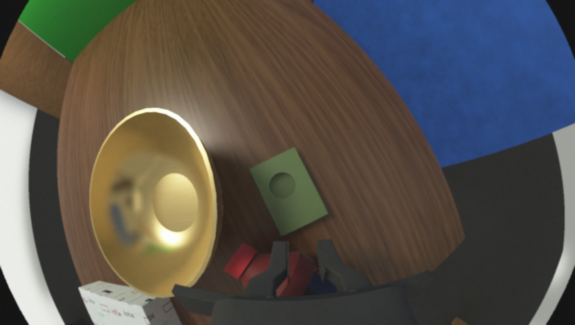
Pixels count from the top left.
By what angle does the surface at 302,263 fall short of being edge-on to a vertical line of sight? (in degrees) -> 21
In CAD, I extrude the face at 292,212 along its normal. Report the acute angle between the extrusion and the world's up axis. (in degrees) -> 0
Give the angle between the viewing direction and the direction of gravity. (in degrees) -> 11
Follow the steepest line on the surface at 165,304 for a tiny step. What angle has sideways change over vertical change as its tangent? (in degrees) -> 0
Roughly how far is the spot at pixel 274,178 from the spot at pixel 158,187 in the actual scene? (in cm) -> 13.8
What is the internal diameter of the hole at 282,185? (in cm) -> 2.4
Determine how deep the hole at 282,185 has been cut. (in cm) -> 0.6
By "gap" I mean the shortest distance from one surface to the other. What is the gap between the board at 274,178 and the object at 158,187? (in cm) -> 3.4
